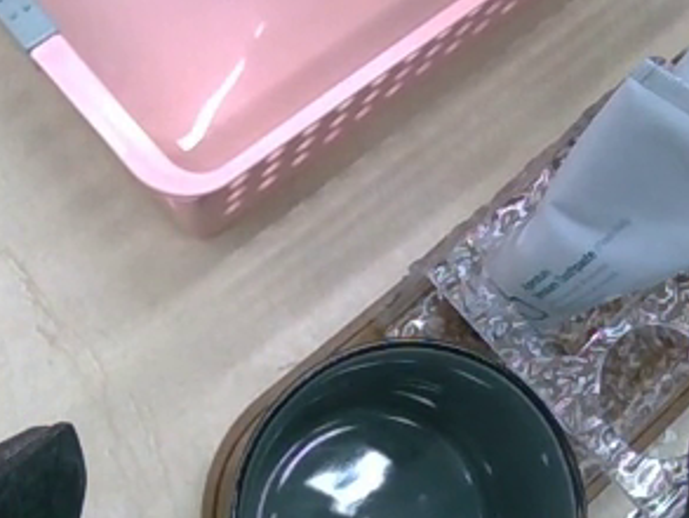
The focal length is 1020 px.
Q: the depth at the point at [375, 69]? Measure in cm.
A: 30.9 cm
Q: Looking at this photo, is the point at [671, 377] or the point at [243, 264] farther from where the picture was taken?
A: the point at [243, 264]
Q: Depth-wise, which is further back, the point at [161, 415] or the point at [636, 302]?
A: the point at [161, 415]
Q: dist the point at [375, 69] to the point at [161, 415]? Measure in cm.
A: 14.3 cm
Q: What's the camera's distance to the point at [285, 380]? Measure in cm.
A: 34.0 cm
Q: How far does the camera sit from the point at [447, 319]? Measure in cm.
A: 28.3 cm
